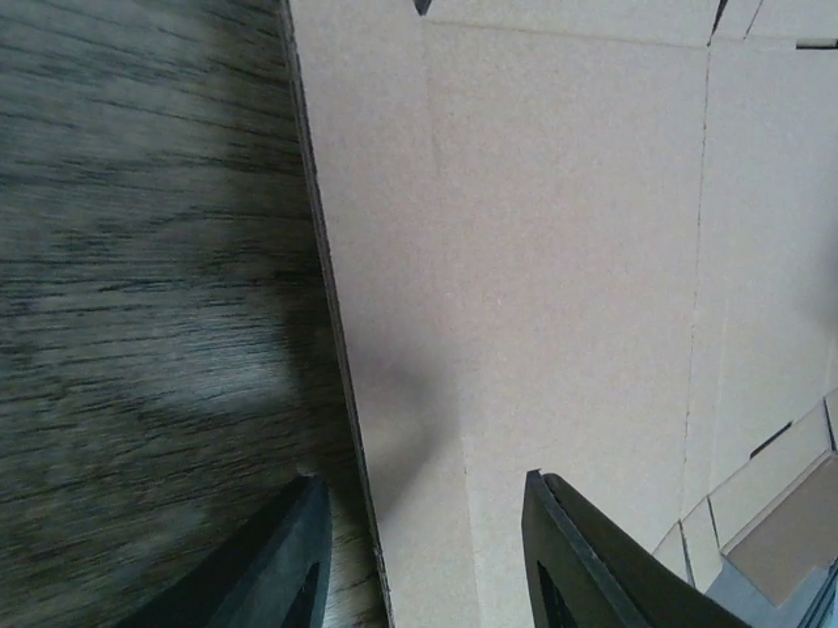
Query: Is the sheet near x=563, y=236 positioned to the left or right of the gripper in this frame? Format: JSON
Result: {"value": "right"}
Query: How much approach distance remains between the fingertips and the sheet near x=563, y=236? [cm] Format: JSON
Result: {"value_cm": 5.7}
